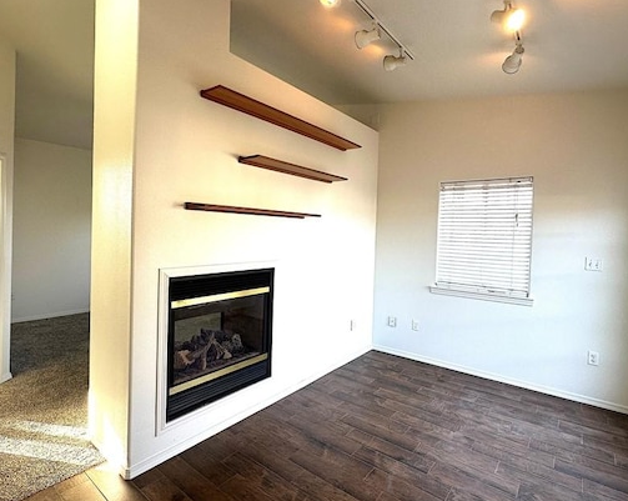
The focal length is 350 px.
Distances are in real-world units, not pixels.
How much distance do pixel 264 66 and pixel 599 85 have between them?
2.99 meters

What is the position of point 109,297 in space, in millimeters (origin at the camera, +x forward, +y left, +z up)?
(2164, 1197, -272)

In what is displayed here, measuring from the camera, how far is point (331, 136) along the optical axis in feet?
9.87

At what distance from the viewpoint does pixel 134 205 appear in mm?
1967

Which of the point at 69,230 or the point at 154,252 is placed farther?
the point at 69,230

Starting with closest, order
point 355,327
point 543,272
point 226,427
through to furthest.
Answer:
1. point 226,427
2. point 543,272
3. point 355,327

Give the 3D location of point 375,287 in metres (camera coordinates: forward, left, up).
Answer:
(4.23, -0.76, -0.44)

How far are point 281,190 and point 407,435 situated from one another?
2.08 meters

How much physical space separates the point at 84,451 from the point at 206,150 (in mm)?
2008

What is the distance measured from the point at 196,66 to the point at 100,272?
55.2 inches

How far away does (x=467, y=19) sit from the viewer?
2.21 meters

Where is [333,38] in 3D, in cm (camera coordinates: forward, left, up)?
(264, -16, 166)

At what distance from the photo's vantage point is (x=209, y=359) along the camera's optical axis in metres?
2.63

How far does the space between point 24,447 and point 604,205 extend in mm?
4629

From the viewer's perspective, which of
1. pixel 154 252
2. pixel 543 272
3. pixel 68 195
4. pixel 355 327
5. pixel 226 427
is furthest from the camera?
pixel 68 195

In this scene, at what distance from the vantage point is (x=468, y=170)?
3.53 meters

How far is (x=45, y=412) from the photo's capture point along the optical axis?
9.03 feet

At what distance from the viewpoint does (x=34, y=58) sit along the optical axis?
320cm

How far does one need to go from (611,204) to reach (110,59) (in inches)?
154

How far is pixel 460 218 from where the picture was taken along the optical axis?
3.64 meters

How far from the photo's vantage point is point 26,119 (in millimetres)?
4619

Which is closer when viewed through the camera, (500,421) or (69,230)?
(500,421)

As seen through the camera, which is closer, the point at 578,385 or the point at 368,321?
the point at 578,385
